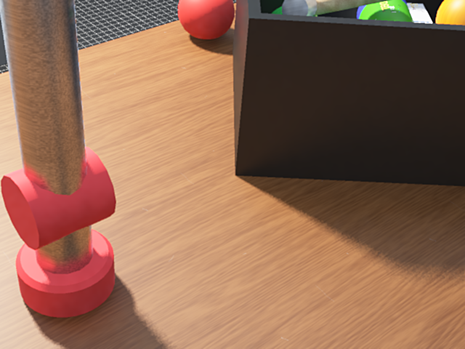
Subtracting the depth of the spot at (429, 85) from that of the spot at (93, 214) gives -13.2 cm.
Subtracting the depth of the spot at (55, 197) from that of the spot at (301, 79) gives 14.8 cm.
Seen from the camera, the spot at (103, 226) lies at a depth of 63.8 cm.
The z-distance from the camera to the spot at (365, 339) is 55.6 cm.
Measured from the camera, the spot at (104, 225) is 63.9 cm away.
